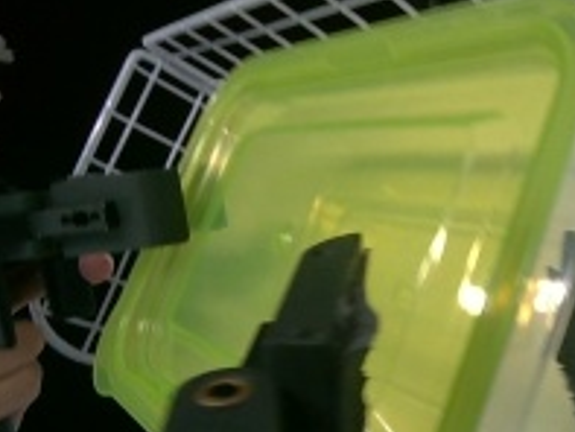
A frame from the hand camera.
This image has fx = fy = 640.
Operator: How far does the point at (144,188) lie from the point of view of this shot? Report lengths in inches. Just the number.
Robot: 7.8
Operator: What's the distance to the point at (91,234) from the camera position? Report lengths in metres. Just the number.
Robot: 0.205
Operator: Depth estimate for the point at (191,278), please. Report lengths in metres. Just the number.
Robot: 0.209
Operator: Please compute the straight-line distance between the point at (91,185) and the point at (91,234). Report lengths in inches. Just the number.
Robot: 0.6
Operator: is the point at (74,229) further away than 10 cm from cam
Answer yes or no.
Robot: Yes
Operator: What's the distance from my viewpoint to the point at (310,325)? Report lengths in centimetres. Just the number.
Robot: 7.7
